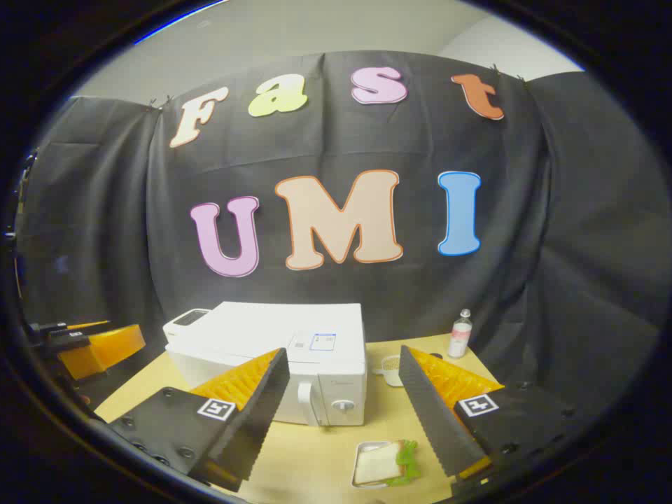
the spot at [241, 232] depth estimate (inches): 26.9
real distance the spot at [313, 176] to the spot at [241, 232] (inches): 12.2
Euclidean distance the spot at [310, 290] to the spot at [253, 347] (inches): 13.5
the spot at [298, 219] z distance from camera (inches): 25.9
